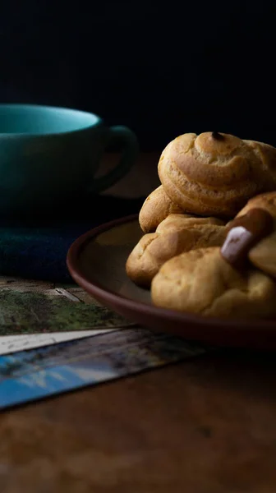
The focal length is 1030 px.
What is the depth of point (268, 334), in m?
0.424
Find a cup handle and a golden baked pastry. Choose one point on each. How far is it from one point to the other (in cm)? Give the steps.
Cup handle: pixel (125, 159), depth ≈ 72.1 cm
Golden baked pastry: pixel (172, 244), depth ≈ 48.8 cm
Offset across the image ≈ 6.5 cm
Depth offset = 72.1 - 48.8 = 23.3 cm
Distance = √(offset across the image² + depth offset²) = √(6.5² + 23.3²) = 24.2 cm
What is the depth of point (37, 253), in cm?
58.3
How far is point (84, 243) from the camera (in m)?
0.535
